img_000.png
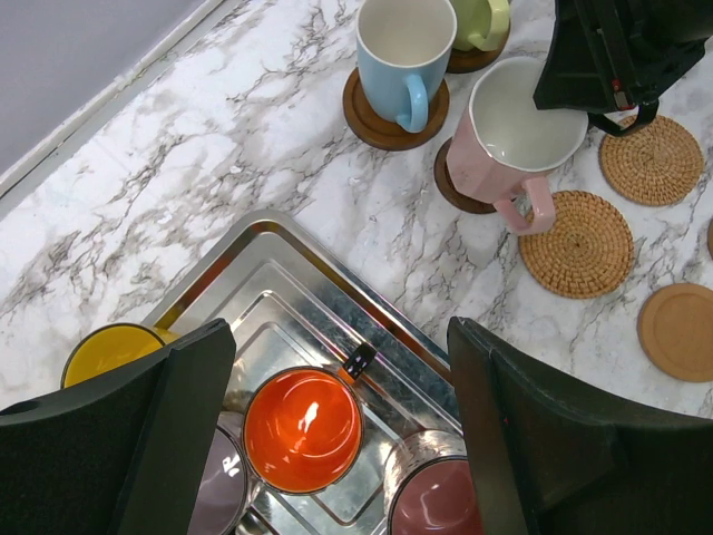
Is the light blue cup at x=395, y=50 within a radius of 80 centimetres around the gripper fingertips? Yes
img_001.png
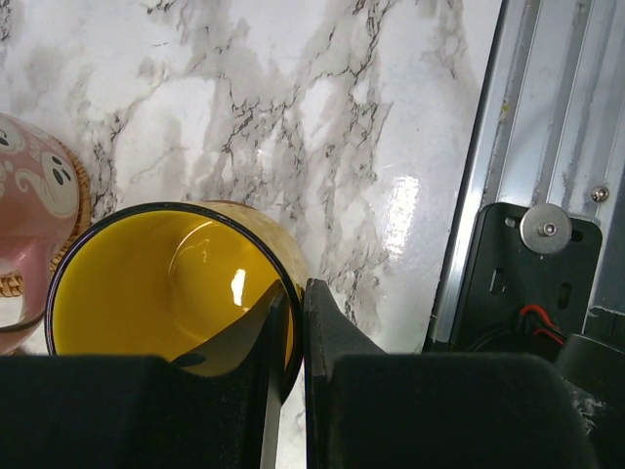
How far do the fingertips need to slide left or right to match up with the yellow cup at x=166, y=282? Left: 6.4 centimetres
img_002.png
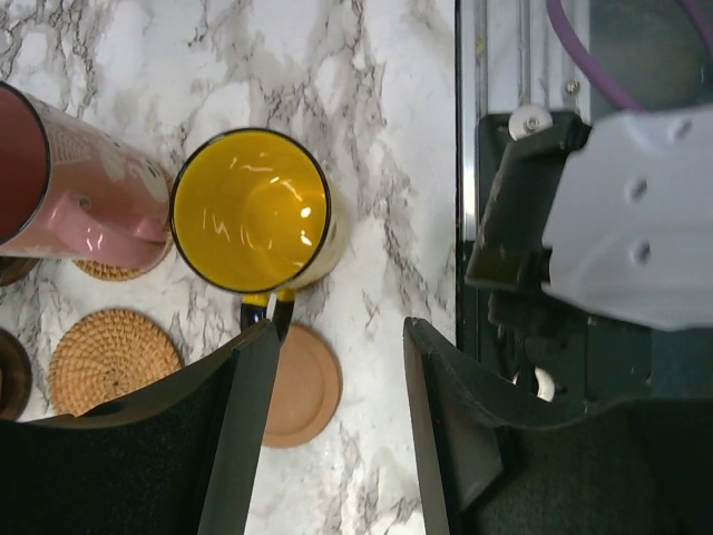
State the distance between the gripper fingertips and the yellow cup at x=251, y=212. Approx. 18.5 centimetres
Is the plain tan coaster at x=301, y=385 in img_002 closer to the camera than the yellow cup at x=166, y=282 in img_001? No
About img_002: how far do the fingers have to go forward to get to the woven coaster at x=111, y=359 Approx. 8.0 centimetres
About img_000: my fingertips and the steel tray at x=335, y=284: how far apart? Approx. 26.8 centimetres
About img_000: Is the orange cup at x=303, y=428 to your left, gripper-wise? Yes
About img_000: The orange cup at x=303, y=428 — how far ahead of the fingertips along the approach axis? Approx. 5.1 centimetres
